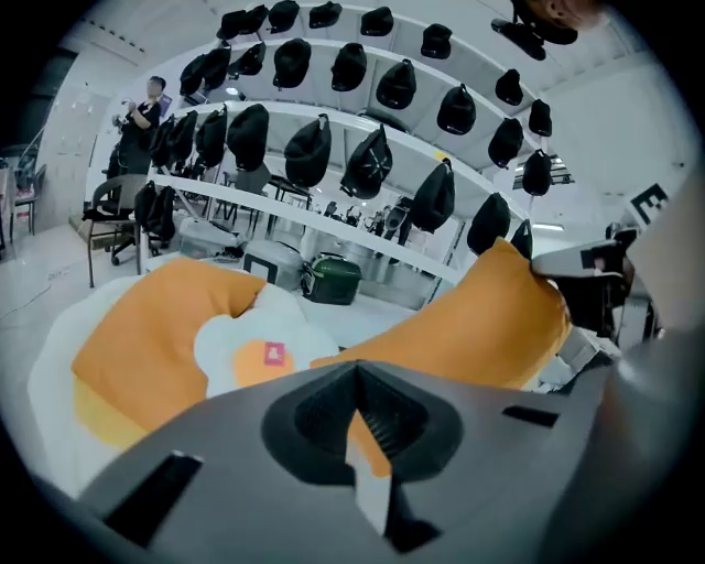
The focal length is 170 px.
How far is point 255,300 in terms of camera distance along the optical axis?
50.5cm

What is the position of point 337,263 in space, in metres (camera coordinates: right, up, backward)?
(-0.085, 0.097, -0.918)

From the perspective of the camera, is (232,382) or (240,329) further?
(240,329)

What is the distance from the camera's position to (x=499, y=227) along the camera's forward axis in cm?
47.5

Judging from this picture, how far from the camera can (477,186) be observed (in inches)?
20.59

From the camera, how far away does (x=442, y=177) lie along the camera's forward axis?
0.456 meters

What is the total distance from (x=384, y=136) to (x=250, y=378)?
76.6cm

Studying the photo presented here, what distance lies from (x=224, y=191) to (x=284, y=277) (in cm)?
49.4

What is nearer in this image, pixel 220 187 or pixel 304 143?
pixel 304 143

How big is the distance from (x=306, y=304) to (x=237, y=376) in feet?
1.962

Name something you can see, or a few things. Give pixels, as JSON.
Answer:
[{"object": "pillow", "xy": [484, 321]}]

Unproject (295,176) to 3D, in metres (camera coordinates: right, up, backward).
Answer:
(-0.188, 0.344, -0.479)

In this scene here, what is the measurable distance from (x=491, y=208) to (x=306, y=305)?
933 millimetres

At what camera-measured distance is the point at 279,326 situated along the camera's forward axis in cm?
36.9

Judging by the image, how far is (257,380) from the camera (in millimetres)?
268

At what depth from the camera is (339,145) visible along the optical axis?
0.643 m

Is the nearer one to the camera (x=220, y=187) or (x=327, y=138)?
(x=327, y=138)

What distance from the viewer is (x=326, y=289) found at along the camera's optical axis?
0.896 m
